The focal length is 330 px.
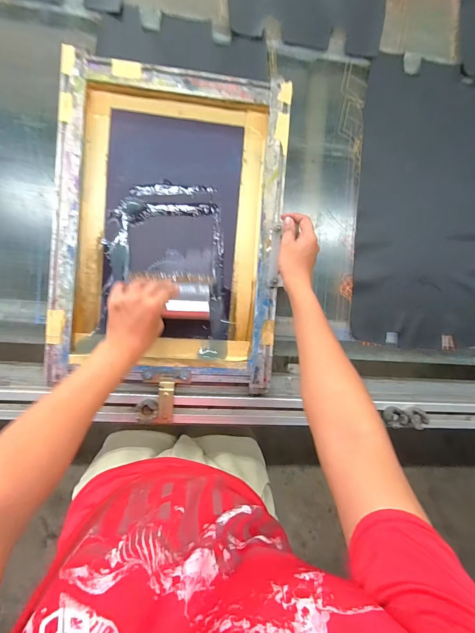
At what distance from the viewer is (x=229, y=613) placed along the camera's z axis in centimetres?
23.1

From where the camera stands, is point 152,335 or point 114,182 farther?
point 114,182

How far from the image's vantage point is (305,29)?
0.61 meters

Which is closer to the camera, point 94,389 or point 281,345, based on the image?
point 94,389

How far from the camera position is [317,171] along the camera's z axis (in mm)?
650

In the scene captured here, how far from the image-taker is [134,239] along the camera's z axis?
587 mm

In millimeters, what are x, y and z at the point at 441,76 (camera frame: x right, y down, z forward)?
(398, -469, 640)

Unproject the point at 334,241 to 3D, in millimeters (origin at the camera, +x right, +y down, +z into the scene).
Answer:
(188, -144, 631)

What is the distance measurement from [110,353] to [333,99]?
24.34 inches

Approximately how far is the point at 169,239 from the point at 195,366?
0.23m

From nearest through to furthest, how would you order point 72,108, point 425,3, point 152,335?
point 152,335 → point 72,108 → point 425,3

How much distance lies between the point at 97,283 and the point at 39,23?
456mm

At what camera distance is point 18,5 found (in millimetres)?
560

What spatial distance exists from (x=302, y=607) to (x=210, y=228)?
0.53 metres

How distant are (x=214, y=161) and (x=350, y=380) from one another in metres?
0.46

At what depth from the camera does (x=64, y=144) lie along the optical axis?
0.55m

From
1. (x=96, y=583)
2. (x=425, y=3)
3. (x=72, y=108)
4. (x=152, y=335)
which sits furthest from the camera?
(x=425, y=3)

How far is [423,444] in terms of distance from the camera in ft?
6.20

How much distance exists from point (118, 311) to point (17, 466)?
22.8 cm

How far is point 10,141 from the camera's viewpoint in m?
0.56

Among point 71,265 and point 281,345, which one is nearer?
point 71,265

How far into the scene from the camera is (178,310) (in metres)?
0.51

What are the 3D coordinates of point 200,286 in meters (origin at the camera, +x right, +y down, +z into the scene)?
(-0.063, -0.053, 0.567)
